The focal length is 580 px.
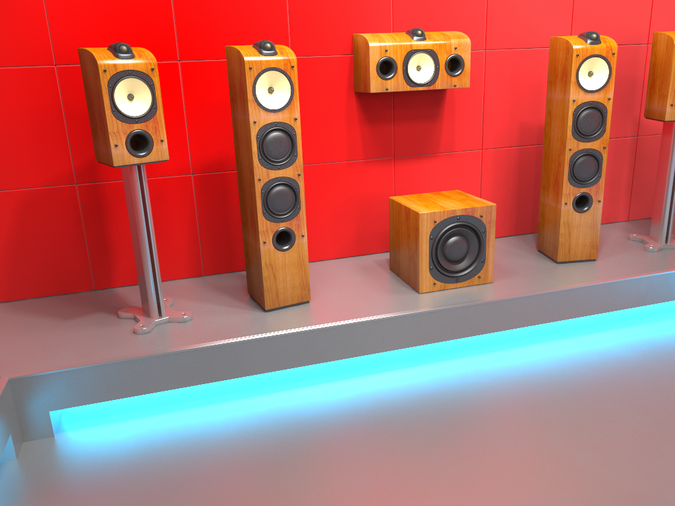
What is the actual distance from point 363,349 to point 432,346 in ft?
1.40

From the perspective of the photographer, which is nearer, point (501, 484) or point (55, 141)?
point (501, 484)

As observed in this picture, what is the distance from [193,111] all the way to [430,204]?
1.14 metres

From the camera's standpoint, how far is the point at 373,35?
260 centimetres

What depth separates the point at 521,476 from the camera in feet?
5.76

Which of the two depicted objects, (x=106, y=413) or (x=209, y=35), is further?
(x=209, y=35)

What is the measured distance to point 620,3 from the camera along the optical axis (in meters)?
3.09

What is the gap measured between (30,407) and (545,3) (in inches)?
115

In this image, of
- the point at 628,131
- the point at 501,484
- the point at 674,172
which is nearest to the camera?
the point at 501,484

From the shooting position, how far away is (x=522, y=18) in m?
2.96

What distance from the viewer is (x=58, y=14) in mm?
2381

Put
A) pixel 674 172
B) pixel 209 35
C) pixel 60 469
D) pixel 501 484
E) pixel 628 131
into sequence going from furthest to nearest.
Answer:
pixel 628 131 > pixel 674 172 > pixel 209 35 > pixel 60 469 > pixel 501 484

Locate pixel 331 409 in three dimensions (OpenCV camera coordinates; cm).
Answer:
(-2, 57, 214)

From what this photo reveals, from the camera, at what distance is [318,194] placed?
2906mm

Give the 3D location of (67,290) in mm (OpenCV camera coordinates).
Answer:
(-1242, 171, 2689)

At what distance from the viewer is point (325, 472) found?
1.81 meters

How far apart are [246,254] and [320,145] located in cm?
70

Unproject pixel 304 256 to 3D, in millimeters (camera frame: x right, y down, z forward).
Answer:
(-134, 15, 2404)

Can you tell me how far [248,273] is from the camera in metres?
2.52

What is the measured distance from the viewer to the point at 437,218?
2.44 m

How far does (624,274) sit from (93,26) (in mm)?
2544

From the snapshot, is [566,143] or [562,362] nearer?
[562,362]

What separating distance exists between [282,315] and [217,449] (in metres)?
0.60
